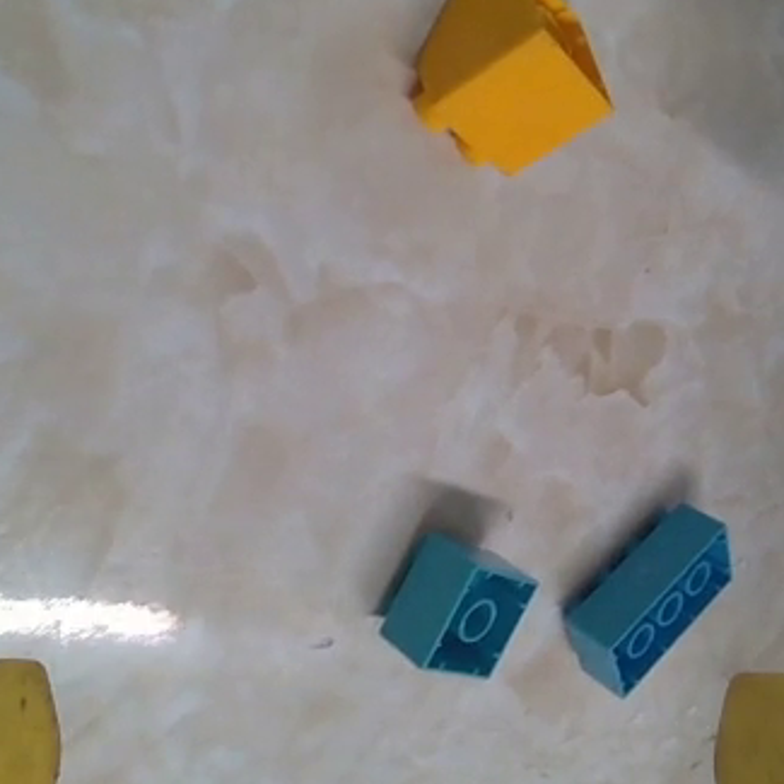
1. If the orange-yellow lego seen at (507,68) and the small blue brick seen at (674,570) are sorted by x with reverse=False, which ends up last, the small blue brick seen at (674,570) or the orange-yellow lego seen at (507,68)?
the small blue brick
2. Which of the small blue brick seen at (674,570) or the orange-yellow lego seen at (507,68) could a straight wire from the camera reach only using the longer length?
the small blue brick
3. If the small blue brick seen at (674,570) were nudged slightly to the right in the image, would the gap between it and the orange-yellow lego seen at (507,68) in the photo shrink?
no
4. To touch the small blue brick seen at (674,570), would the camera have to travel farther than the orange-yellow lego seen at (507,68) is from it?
yes
